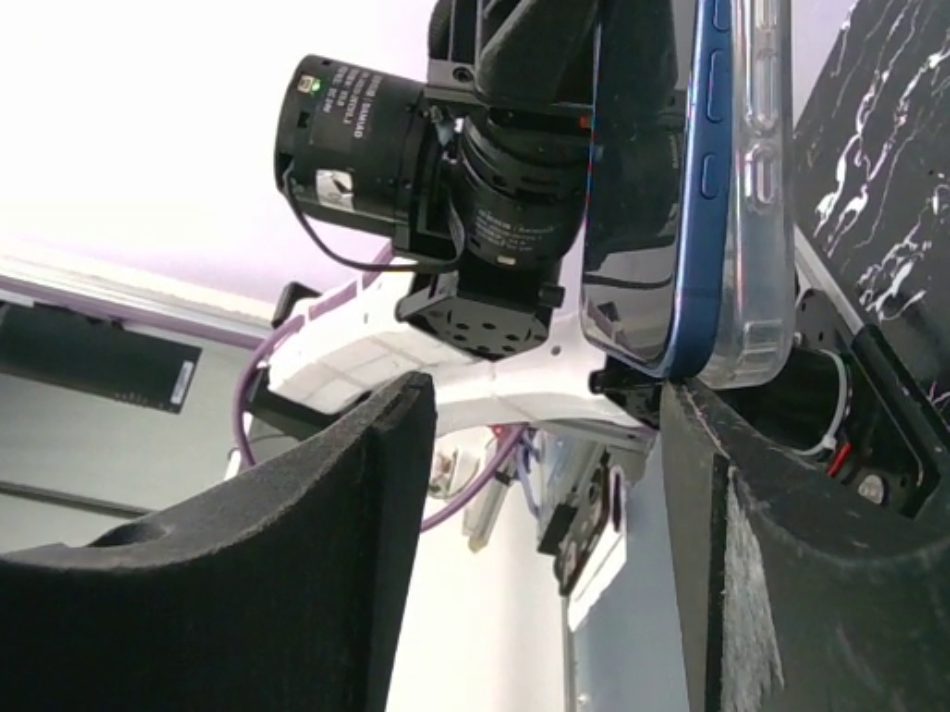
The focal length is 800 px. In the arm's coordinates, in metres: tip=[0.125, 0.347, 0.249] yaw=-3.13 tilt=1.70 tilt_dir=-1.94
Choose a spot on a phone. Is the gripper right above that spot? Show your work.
Phone: pixel (690, 122)
Spot straight below the gripper: right of the picture
Gap right in the picture ≈ 0.055 m (as if seen from straight overhead; perspective puts the point's pixel left of the landing spot)
Gap up in the picture ≈ 0.001 m
Picture right, in the arm's axes = (cos(yaw), sin(yaw)) = (cos(-3.13), sin(-3.13)) = (-1.000, -0.012)
Picture up, in the arm's axes = (-sin(yaw), cos(yaw)) = (0.012, -1.000)
Move = gap right * picture right + gap up * picture up = 0.055 * (-1.000, -0.012) + 0.001 * (0.012, -1.000) = (-0.055, -0.002) m
Target = tip + move = (0.125, 0.347) + (-0.055, -0.002) = (0.070, 0.345) m
Length of the move = sqrt((-0.055)^2 + (-0.002)^2) = 0.055 m
Lined up (within 0.02 m)? 0.055 >= 0.02, so no
